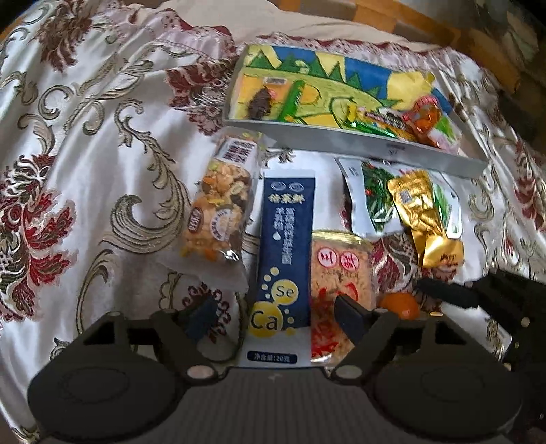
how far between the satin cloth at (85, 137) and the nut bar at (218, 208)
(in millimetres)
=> 156
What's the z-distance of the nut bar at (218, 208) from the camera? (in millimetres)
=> 168
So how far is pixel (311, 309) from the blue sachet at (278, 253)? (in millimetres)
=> 44
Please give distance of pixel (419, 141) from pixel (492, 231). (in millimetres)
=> 154
